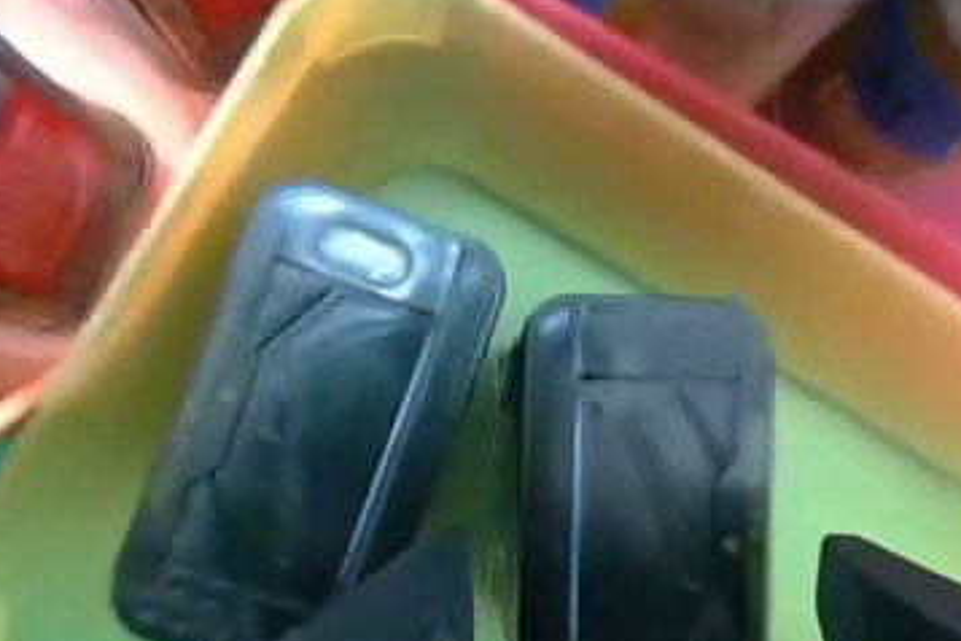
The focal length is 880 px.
does the gripper need to shift left to line up with the translucent yellow bin seen at column 184, row 249
Return a boolean. -> True
How far forward until the jaws are level with the translucent yellow bin seen at column 184, row 249? [centimetres] Tell me briefly. -> Something like 2.3 cm.
